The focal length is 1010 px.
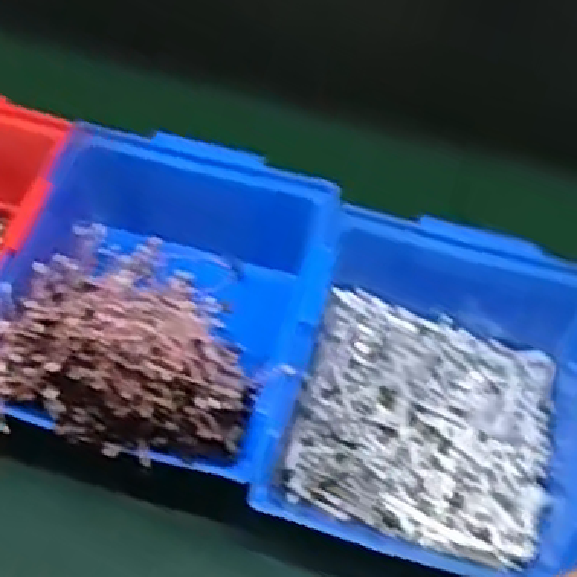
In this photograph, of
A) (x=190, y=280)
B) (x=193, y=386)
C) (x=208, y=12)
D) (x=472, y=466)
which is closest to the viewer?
(x=193, y=386)

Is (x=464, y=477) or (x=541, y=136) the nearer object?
(x=464, y=477)

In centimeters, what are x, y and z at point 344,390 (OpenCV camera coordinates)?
(2.4, 4.4, 44.1)

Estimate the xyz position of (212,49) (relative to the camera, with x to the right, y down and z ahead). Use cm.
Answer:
(-9.0, -27.6, 120.6)

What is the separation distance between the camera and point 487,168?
4.705 ft

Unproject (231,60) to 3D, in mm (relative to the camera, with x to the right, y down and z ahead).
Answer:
(-70, -269, 1230)

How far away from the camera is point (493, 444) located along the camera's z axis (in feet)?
1.407

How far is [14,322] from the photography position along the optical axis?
38.1 centimetres

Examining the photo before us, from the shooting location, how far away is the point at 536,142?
143.1cm

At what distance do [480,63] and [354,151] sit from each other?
0.648 feet

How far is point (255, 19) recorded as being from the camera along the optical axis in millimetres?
1232

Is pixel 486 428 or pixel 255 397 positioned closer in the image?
pixel 255 397

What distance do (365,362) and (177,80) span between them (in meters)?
0.806

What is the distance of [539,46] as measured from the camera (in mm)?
1389

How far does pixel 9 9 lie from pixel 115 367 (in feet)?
2.240

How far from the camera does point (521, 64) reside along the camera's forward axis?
1401 mm

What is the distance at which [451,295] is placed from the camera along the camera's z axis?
1.577 feet

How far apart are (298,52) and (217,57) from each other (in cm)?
11.8

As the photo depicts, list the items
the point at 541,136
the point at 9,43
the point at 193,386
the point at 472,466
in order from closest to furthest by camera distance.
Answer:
1. the point at 193,386
2. the point at 472,466
3. the point at 9,43
4. the point at 541,136

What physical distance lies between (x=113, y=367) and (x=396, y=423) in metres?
0.129

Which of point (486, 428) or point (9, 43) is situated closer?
point (486, 428)

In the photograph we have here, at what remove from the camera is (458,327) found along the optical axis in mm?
473

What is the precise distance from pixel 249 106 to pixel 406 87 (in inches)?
9.05
